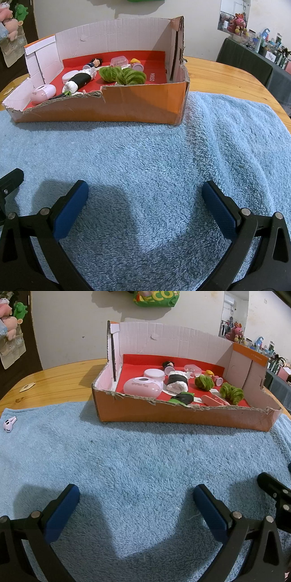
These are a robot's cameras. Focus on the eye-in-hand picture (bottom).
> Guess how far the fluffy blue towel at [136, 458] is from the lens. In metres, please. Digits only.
0.127
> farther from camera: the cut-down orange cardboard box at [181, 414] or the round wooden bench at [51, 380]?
round wooden bench
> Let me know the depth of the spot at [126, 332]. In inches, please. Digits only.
9.0
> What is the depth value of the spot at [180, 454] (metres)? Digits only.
0.133
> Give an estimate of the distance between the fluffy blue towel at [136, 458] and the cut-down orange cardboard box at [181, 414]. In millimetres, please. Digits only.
63
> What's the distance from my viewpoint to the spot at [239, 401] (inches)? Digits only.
7.6
